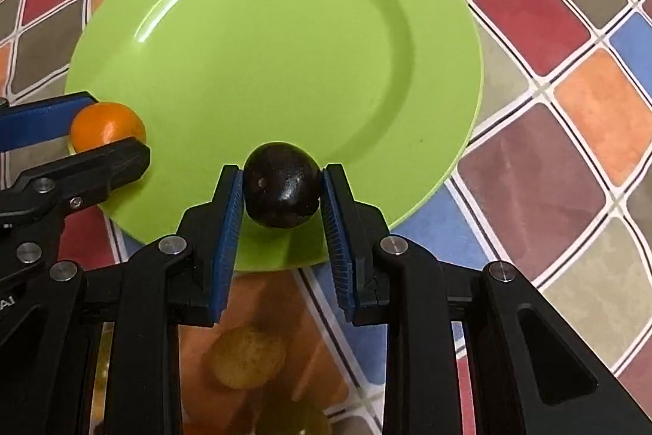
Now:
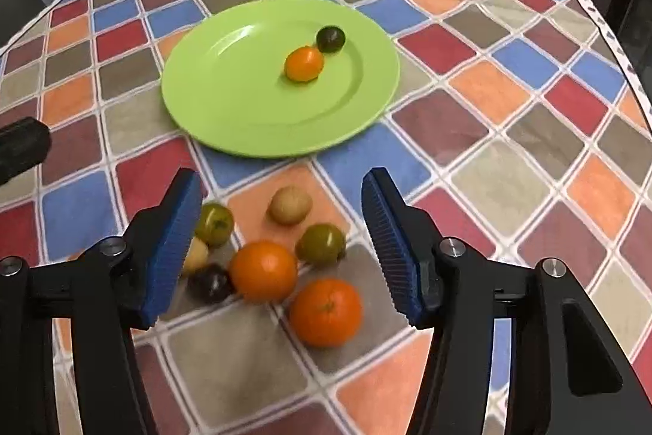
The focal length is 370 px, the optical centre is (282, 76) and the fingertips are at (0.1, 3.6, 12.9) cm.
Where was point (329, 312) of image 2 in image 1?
out of view
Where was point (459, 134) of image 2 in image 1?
[562, 209]
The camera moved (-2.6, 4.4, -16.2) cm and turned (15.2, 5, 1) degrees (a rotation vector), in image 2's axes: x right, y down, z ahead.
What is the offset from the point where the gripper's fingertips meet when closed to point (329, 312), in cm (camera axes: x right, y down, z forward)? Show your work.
Same point in image 1: out of view, so can't triangulate
Depth ≈ 16.4 cm
Right of the camera ≈ 2.5 cm
Down from the camera ≈ 12.3 cm
Offset = (right, down, depth) − fingertips = (2.5, 12.3, 16.4) − (0.1, 3.6, 12.9) = (2.4, 8.7, 3.5) cm
Between the fingers? no
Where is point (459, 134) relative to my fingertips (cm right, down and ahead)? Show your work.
Same point in image 1: (562, 209)
Lens distortion: too large to triangulate
Depth ≈ 28.0 cm
Right of the camera ≈ 14.7 cm
Down from the camera ≈ 4.9 cm
Offset = (right, down, depth) − fingertips = (14.7, 4.9, 28.0) − (0.1, 3.6, 12.9) = (14.6, 1.3, 15.1) cm
Between the fingers? no
